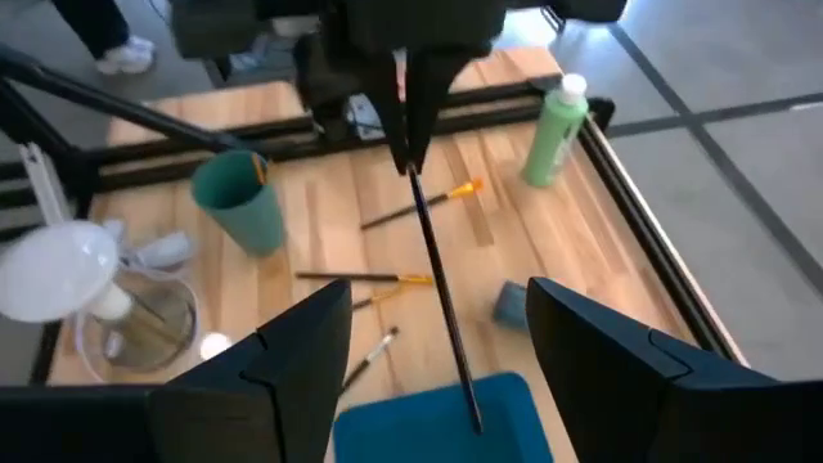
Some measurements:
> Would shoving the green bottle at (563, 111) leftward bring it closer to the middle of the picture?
yes
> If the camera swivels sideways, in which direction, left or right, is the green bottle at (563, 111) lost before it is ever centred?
left
